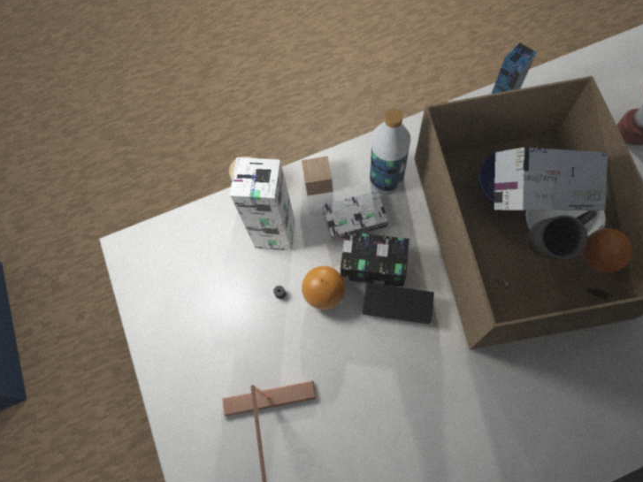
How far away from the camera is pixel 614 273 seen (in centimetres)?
92.4

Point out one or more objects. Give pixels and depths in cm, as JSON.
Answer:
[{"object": "bottle", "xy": [389, 153], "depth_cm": 88.3}, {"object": "block", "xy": [317, 175], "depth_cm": 98.4}, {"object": "mug", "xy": [560, 235], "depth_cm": 86.1}, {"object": "box", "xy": [550, 179], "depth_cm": 77.7}]

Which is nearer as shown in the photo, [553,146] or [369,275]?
[369,275]

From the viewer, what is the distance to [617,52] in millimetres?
1122

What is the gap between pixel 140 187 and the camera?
1.886 m

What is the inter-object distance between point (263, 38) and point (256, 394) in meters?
1.692

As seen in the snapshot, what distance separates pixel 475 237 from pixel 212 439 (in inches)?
23.60

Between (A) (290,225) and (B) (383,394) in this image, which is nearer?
(B) (383,394)

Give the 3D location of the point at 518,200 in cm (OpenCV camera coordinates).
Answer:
(29.8, -6.1, 76.8)

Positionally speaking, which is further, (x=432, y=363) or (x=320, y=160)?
(x=320, y=160)

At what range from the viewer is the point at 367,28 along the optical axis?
83.65 inches

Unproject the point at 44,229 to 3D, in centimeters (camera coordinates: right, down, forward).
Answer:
(-100.5, -4.1, 184.1)

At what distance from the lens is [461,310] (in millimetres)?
894

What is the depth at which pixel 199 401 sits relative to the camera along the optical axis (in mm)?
881

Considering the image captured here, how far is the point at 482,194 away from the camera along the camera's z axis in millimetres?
950

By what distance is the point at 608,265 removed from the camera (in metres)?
0.801

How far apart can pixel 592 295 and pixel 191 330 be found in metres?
0.729

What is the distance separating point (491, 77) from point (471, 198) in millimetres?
1192
